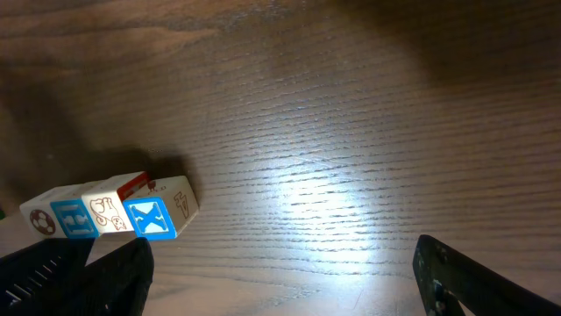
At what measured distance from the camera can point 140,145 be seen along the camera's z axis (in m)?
0.192

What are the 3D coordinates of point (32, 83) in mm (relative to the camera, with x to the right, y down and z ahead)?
(-169, -50, 195)

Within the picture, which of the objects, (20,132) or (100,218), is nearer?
(100,218)

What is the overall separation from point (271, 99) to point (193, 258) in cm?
13.9

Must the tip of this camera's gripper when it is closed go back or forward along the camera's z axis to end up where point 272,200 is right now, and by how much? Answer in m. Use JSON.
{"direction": "forward", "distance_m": 0.089}

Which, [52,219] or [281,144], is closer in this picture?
[281,144]

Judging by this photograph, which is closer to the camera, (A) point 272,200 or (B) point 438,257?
(B) point 438,257

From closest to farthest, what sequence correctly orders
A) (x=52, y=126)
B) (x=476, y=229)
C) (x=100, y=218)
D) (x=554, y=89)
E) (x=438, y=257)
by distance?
(x=438, y=257) < (x=554, y=89) < (x=476, y=229) < (x=100, y=218) < (x=52, y=126)

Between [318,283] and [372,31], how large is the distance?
0.163m

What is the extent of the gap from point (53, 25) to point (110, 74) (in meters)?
0.045

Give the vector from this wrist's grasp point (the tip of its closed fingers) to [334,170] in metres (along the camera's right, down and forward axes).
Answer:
(0.033, -0.027, 0.073)

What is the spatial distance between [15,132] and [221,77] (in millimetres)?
177

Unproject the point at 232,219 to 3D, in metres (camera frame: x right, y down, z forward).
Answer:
(-0.031, 0.043, 0.197)

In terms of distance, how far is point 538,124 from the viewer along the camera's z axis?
135 millimetres

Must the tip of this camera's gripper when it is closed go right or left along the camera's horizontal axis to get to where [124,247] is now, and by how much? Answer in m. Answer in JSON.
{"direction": "left", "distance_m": 0.046}

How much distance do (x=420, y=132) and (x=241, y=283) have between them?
0.164 m

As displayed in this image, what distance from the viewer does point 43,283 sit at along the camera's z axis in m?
0.184

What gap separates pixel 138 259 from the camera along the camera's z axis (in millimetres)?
91

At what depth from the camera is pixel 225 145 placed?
177 millimetres

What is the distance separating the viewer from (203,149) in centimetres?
18.2

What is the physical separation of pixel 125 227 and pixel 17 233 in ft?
0.539

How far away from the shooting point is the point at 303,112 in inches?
6.26

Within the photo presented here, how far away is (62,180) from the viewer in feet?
0.724

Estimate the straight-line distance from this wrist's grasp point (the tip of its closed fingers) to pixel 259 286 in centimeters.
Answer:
13.5

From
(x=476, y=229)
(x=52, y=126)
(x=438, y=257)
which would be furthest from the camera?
(x=52, y=126)

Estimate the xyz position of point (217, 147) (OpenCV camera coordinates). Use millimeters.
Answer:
(-38, -6, 179)

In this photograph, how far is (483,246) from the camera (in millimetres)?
163
